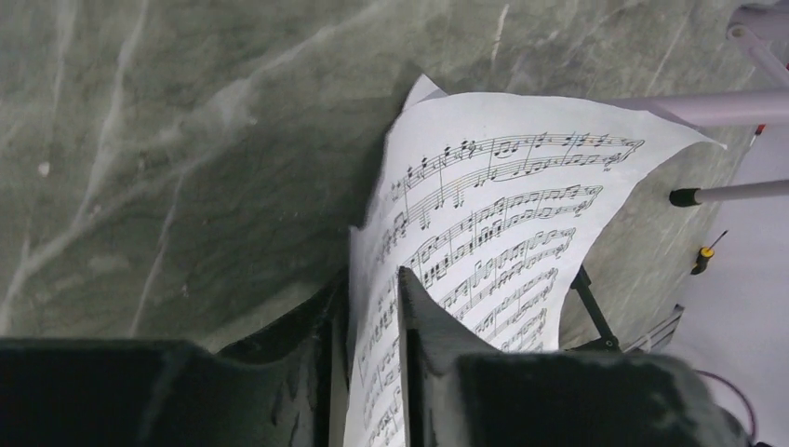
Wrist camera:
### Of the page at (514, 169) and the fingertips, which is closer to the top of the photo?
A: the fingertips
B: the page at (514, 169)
B

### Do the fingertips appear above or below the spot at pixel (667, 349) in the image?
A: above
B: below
A

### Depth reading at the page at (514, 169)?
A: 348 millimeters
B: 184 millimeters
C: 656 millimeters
B

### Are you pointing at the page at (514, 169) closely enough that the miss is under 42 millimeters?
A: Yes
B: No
B

